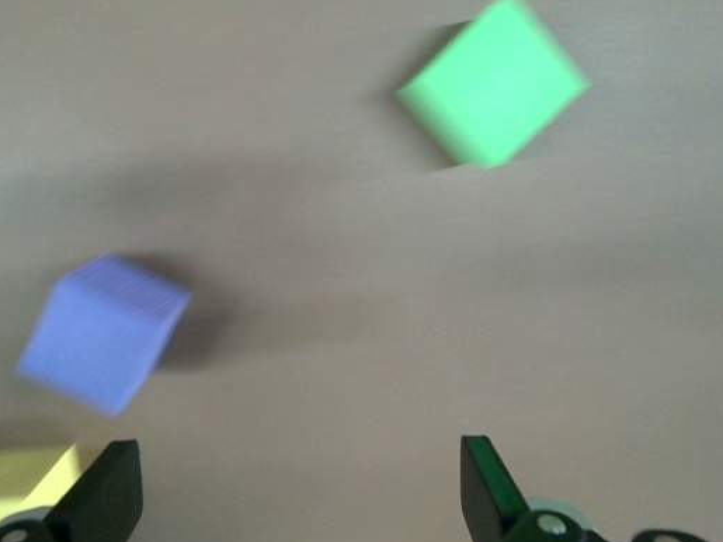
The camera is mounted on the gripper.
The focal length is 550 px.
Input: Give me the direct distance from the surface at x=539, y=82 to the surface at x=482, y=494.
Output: about 21.7cm
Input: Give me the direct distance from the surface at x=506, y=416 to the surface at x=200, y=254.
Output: about 23.5cm
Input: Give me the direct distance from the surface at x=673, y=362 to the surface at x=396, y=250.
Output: about 20.8cm
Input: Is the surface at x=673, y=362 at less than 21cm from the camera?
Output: no
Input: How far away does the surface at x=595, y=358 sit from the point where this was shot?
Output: about 37.8cm
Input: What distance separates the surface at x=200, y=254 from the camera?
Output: about 34.4cm
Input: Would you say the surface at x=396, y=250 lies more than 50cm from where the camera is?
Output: no
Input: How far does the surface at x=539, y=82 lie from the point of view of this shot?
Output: about 27.5cm
